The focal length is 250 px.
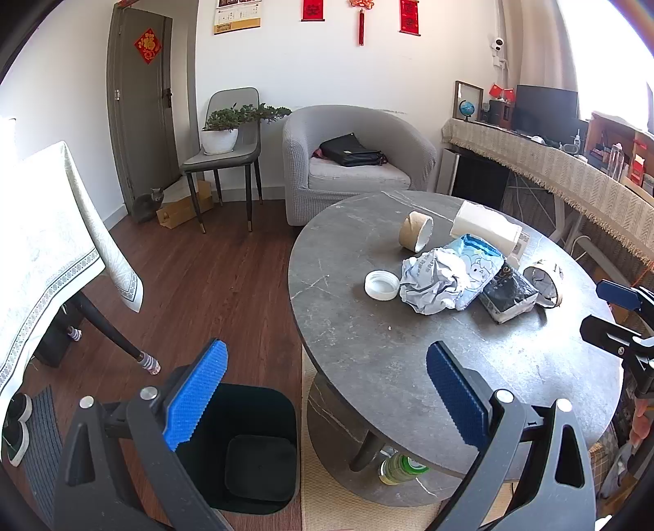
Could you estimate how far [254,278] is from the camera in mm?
1037

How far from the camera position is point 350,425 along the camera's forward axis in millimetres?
456

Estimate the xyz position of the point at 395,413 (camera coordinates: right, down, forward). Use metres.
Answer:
(0.043, 0.088, 0.133)

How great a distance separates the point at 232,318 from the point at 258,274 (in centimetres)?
26.1

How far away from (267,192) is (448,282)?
168.7 cm

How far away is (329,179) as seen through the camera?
1.04m

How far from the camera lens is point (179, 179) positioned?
7.704ft

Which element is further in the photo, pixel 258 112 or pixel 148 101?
pixel 148 101

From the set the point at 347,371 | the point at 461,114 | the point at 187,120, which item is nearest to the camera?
the point at 347,371

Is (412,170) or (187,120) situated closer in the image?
(412,170)

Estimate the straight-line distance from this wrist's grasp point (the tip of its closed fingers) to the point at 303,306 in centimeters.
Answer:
7.7

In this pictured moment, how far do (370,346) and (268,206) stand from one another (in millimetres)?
1595

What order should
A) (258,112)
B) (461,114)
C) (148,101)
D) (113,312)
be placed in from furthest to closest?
(148,101)
(461,114)
(258,112)
(113,312)

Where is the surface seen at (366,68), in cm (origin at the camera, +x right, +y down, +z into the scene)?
(25.9, -127.4, 118.9)

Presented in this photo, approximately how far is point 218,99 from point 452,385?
177.0 cm

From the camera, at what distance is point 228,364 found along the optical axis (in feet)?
2.32

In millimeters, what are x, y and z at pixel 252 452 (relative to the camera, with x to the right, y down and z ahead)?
(-180, 452, 487)

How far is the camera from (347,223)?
32.5 centimetres

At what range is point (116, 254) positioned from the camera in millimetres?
406

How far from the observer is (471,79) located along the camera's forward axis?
3.763 feet

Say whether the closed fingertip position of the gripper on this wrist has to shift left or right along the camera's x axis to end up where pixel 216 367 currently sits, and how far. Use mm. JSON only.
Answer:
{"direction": "left", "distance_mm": 46}

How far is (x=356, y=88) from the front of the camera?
1.28m

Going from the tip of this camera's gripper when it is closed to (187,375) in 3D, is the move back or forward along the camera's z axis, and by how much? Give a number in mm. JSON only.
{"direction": "back", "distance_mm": 54}

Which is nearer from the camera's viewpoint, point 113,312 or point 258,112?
point 113,312

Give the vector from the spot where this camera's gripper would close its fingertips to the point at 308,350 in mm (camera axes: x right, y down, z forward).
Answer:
(-12, 22, 43)

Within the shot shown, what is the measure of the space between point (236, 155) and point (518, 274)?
50.83 inches

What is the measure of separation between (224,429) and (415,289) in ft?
1.84
